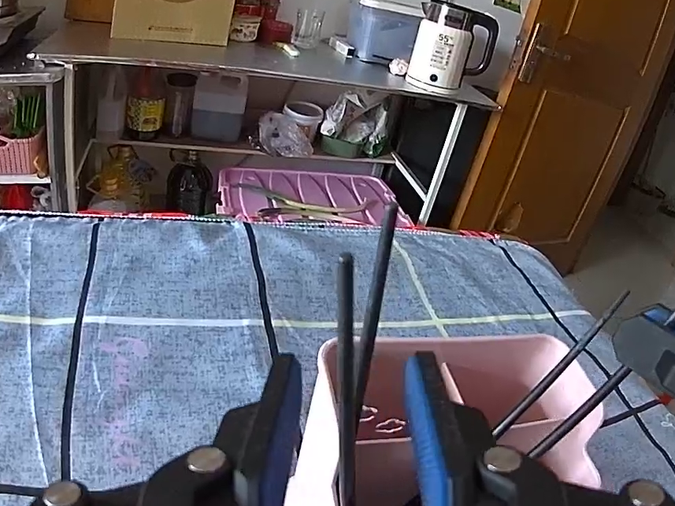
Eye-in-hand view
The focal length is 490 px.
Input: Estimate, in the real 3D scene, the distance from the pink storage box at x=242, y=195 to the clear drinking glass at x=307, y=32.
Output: 0.518m.
